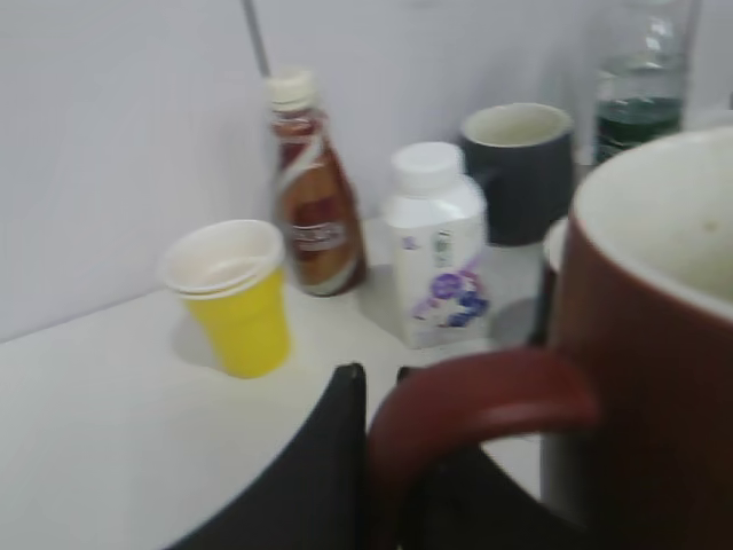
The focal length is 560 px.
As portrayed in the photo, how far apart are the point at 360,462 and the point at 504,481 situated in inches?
0.88

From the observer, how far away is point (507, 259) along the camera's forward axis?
1.375 ft

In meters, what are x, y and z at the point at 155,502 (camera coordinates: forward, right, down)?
(0.300, -0.111, 0.130)

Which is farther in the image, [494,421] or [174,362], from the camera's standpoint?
[174,362]

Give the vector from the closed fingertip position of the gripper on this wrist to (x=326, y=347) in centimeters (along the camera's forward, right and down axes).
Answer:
(25.4, -2.9, 2.9)

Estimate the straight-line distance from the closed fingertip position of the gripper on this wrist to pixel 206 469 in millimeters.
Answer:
227

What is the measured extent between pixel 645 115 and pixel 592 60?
0.437 feet

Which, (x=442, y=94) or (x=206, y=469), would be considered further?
(x=442, y=94)

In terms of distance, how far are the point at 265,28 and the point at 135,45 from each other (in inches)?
3.44

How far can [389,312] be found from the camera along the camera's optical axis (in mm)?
393

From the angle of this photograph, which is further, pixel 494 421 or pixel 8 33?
pixel 8 33

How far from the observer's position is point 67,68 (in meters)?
0.366

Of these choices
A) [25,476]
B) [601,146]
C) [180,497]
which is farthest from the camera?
[601,146]

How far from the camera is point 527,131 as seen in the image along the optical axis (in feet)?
1.448

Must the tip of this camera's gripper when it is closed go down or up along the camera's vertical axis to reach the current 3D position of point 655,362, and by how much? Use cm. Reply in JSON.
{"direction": "up", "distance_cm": 2.0}

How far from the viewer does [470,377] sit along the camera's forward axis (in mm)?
77

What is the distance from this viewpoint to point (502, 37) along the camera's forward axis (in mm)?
470

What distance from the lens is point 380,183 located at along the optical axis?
49.5cm

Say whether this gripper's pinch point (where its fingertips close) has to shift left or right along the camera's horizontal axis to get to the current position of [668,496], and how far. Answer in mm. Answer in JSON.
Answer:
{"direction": "right", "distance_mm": 34}

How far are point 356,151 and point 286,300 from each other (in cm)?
14.1

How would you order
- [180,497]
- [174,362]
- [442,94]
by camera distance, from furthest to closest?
[442,94], [174,362], [180,497]

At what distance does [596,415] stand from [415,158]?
260 mm

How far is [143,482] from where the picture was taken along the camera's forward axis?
1.020 ft

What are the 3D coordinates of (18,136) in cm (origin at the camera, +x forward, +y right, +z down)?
(37.5, -22.9, -7.8)

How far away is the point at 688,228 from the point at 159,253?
41.4cm

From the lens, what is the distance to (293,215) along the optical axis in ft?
1.263

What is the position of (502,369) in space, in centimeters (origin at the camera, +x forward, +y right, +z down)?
(7.7, 1.8, 1.5)
